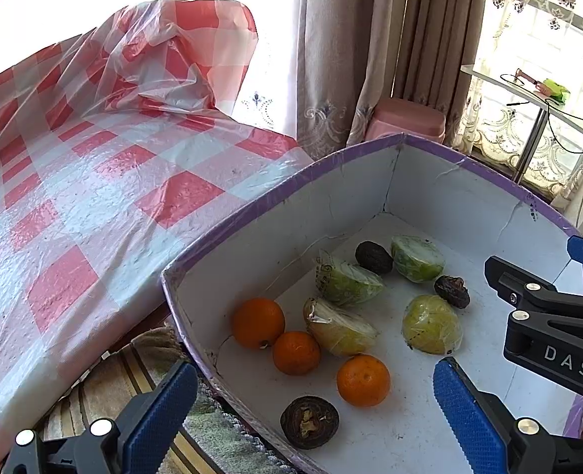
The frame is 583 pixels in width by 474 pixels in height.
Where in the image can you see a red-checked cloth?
(39, 227)

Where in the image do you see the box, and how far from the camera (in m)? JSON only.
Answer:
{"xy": [265, 207], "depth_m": 0.225}

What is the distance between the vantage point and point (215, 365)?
9.32 inches

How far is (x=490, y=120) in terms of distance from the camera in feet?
4.504

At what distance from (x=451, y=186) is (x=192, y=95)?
0.319 meters

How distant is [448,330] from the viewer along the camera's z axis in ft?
0.778

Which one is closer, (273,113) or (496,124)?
(273,113)

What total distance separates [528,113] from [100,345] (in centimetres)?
184.3

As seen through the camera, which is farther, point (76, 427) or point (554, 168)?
point (554, 168)

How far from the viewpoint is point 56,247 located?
193 millimetres

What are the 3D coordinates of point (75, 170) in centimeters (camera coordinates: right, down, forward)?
(-24.1, -8.3, 28.0)

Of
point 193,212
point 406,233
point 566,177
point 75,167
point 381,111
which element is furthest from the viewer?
point 566,177

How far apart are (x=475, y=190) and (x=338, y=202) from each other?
159mm

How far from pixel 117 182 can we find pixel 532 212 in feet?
1.367

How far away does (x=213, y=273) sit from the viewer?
0.205 m

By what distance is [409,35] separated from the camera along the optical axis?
1148mm

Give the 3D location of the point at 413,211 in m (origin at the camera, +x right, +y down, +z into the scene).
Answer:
(0.152, -0.034, 0.366)

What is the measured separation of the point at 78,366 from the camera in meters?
0.134

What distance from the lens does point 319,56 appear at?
90.9 cm
